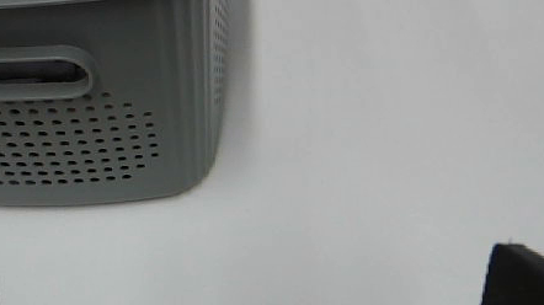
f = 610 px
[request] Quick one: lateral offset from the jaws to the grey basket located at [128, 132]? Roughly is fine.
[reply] I'd say 6 cm to the left.
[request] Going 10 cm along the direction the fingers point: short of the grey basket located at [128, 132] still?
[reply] Yes
